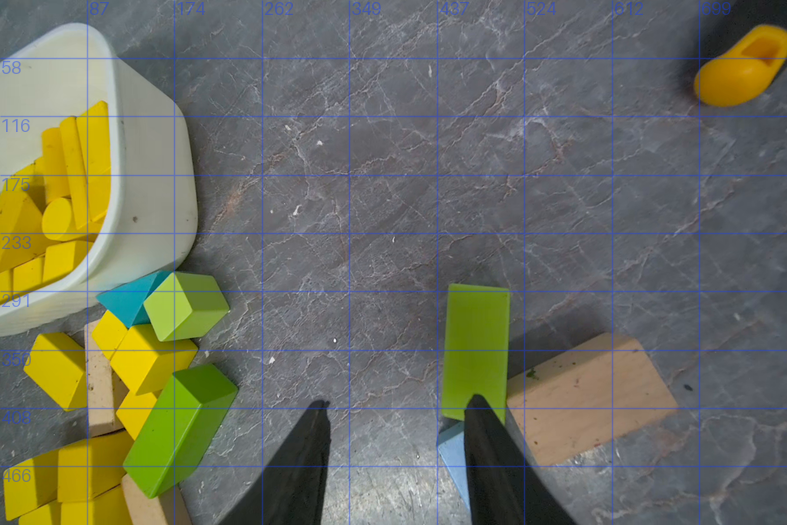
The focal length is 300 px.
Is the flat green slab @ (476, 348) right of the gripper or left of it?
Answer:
Right, I think.
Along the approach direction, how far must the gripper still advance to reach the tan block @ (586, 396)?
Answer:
I'd say 2.6 centimeters.
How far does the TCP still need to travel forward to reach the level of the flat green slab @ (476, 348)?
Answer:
4.4 centimeters in the pointing direction.
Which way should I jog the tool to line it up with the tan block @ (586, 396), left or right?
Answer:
right
